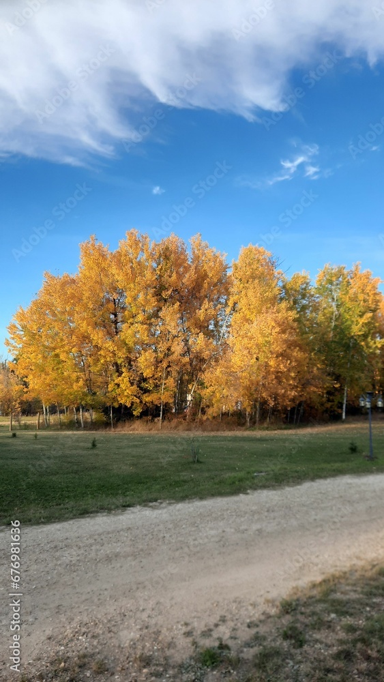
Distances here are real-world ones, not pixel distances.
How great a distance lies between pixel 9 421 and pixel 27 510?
119 ft

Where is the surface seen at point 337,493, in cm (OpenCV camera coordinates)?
(332, 348, 899)

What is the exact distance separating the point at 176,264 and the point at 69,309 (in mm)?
8375

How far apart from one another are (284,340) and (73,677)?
77.3ft

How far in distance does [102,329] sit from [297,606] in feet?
80.6

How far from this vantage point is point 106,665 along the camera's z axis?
3.28 m

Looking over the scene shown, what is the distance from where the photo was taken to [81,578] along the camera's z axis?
4.80 meters

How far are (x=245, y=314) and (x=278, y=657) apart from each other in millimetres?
24869

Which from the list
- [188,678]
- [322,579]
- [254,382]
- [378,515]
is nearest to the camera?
[188,678]

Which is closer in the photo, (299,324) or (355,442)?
(355,442)

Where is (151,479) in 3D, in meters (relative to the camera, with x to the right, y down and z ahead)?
(-1.08, 3.64, 10.37)

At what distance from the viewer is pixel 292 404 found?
1081 inches

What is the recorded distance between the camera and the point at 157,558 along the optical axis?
5.39 metres

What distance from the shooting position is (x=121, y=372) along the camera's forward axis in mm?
28312

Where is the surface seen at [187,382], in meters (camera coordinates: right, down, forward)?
(-0.31, 3.11, 29.66)

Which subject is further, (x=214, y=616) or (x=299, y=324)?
(x=299, y=324)

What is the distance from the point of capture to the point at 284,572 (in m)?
4.94

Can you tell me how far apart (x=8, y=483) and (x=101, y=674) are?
748cm

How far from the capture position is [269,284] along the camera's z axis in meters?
29.1

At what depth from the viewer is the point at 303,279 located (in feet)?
110

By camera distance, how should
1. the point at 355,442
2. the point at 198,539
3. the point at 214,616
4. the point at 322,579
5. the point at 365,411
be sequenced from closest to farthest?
the point at 214,616
the point at 322,579
the point at 198,539
the point at 355,442
the point at 365,411

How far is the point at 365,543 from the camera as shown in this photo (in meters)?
5.91

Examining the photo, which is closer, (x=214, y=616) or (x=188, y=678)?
(x=188, y=678)
